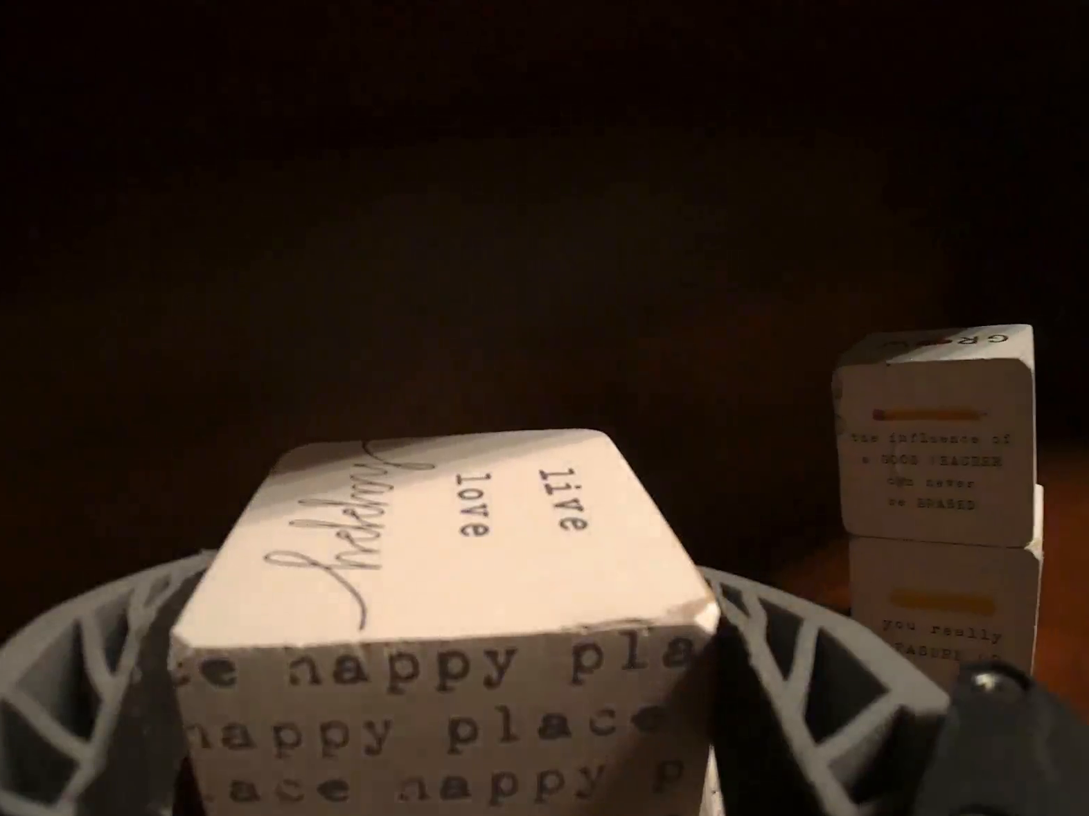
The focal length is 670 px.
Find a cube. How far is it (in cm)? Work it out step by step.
Pixel: (438, 713)
Opposite edges: (188, 744), (705, 717)
Size in pixels = sqrt((705 - 188)^2 + (744 - 717)^2) = 518 px
Physical size: about 7.0 cm
Depth = focal length * physical size / size in pixels = 670 * 7.0 / 518 = 9.1 cm
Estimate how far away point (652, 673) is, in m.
0.086
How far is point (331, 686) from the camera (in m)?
0.085
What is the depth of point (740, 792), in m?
0.078
